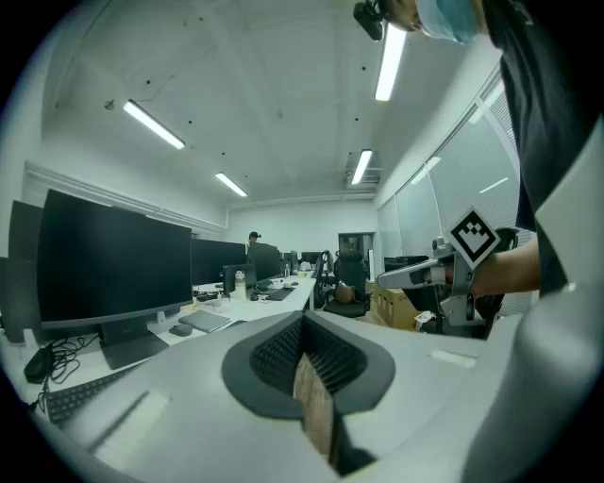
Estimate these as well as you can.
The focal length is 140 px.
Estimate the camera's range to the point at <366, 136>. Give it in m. Somewhere near 2.70 metres.
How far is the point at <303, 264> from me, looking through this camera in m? Roughly 3.29 metres.
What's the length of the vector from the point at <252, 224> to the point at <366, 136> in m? Just about 4.18 metres.
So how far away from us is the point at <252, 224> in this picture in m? The depth is 4.66 metres.
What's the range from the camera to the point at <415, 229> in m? It's 2.12 metres away.
